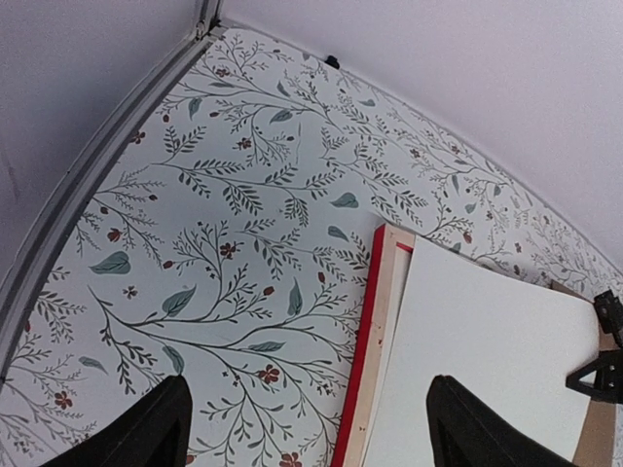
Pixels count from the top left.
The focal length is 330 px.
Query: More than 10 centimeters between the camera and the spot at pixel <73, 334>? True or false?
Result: true
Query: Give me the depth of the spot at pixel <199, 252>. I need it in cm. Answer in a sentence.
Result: I'd say 26.1 centimeters.
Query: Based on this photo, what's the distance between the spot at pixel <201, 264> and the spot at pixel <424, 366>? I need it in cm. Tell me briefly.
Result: Close to 21.9 centimeters.
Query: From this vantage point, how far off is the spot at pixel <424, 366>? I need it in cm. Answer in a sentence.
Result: I'd estimate 27.7 centimeters.
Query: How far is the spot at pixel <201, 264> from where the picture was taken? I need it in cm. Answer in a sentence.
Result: I'd estimate 25.7 centimeters.
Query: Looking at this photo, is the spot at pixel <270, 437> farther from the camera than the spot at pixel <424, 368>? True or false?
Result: false
